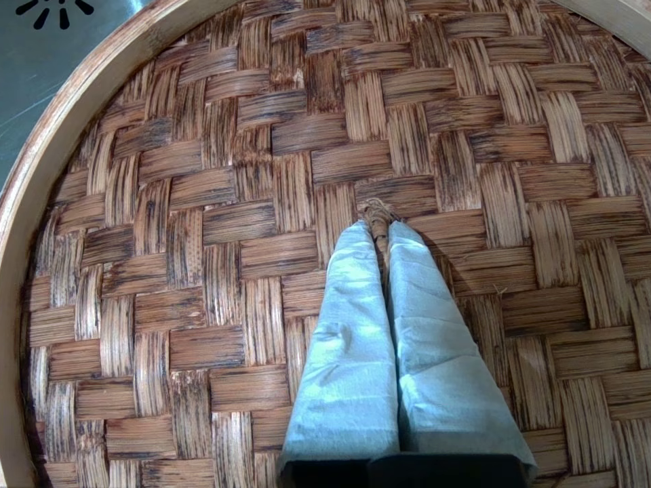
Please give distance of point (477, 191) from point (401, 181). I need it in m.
0.024 metres.
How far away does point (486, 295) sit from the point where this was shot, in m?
0.128 metres.
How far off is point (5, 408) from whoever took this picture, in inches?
5.8 inches.
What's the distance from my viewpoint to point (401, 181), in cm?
13.9 centimetres.
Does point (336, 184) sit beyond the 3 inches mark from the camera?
Yes.
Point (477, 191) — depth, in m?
0.135 metres.
